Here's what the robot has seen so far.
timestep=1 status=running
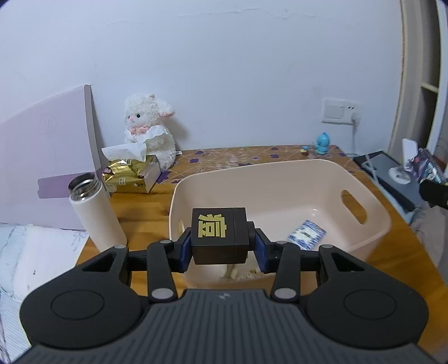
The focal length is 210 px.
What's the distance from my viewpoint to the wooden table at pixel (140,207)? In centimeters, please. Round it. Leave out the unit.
46

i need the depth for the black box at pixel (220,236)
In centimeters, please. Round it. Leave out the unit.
13

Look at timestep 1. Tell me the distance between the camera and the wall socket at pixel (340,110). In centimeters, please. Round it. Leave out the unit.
64

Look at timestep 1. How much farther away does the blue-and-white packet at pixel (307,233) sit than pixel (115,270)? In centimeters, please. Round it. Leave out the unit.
27

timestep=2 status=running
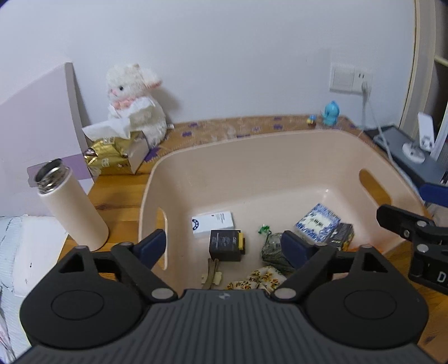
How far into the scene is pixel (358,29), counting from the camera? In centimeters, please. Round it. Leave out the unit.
41

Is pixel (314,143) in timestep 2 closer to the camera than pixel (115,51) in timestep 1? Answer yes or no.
yes

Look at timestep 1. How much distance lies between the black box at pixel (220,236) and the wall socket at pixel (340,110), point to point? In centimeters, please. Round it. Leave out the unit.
72

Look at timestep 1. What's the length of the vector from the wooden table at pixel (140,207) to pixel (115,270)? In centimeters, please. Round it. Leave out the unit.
42

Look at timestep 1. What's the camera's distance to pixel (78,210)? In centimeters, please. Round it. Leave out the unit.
27

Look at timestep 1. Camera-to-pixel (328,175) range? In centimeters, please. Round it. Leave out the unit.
37

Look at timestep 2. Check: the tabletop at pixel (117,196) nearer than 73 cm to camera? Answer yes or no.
yes

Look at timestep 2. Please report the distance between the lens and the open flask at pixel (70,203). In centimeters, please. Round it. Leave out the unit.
23

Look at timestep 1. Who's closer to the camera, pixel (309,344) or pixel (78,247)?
pixel (309,344)

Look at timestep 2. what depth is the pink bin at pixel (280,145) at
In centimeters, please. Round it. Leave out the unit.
29

